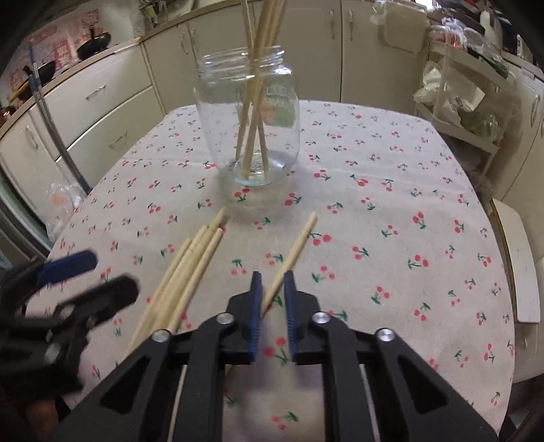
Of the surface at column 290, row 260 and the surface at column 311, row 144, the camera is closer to the surface at column 290, row 260.
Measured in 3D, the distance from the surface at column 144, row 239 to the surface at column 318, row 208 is 0.15 m.
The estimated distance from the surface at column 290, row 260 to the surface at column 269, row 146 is 0.09 m.
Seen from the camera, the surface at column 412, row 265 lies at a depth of 0.12 m.
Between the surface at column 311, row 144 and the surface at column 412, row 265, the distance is 0.17 m.
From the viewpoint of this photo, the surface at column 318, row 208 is 0.17 m away.
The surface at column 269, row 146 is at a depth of 0.17 m.
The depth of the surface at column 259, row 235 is 0.16 m.
